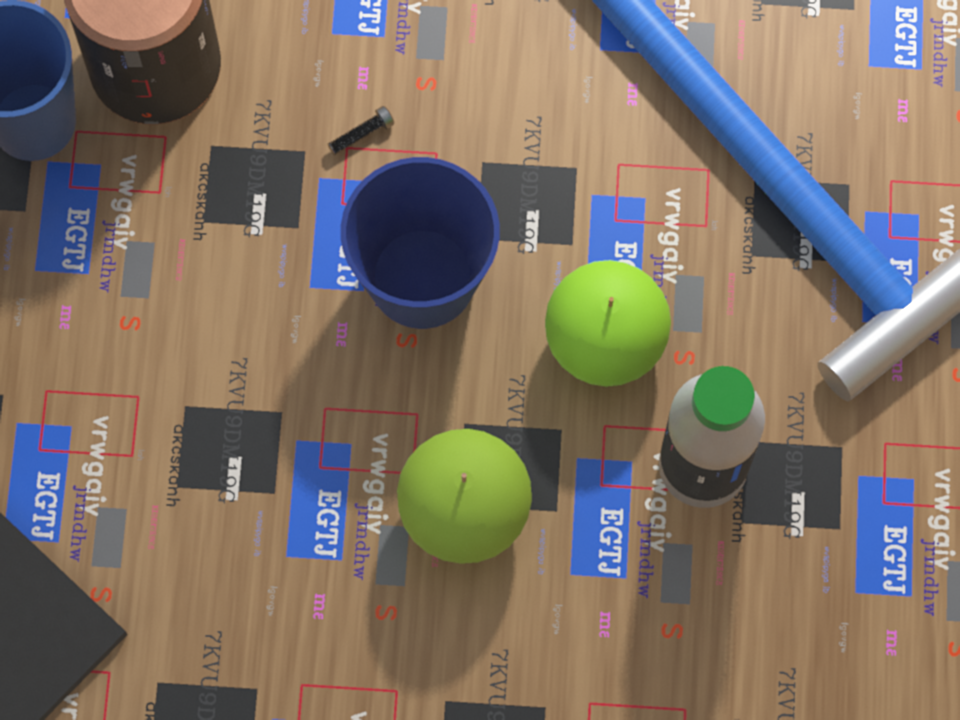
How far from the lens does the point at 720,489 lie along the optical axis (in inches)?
57.16

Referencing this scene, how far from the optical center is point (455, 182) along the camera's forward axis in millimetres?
1473

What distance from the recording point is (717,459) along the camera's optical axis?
1.398 metres

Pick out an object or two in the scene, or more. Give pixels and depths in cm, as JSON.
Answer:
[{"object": "can", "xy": [148, 55], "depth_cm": 145.7}, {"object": "cup", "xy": [420, 239], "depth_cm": 152.7}]

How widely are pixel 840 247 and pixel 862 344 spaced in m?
0.056

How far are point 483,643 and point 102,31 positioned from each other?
0.375 metres

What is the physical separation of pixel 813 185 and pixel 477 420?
22.3cm

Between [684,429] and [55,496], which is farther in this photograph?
[55,496]

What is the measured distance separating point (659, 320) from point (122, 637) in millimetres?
326

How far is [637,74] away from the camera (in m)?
1.560

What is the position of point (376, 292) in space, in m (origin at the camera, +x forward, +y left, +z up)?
(1.442, 0.053, 0.035)

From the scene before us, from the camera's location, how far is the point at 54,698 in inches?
56.93

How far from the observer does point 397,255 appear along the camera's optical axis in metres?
1.524

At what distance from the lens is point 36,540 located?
1481 millimetres

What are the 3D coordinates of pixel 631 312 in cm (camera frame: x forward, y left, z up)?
(145.5, -7.9, 2.5)

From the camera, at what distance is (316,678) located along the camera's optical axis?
145.9 cm

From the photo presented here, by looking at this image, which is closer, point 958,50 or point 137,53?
point 137,53
